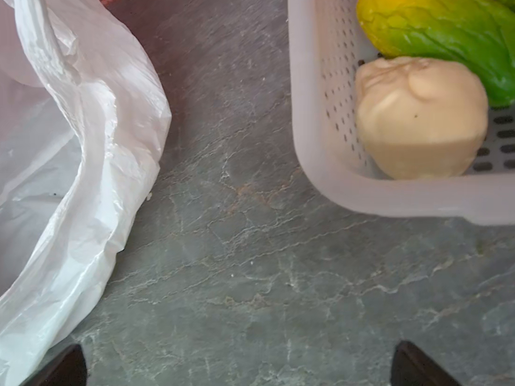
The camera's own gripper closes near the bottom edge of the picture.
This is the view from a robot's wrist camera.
With respect to the fingers, the mango @ (x=445, y=28) is located on the right.
The approach-axis offset between the TCP and the mango @ (x=445, y=28) is 0.153 m.
Seen from the wrist camera, the mango @ (x=445, y=28) sits off the gripper axis vertically, at 0.083 m up.
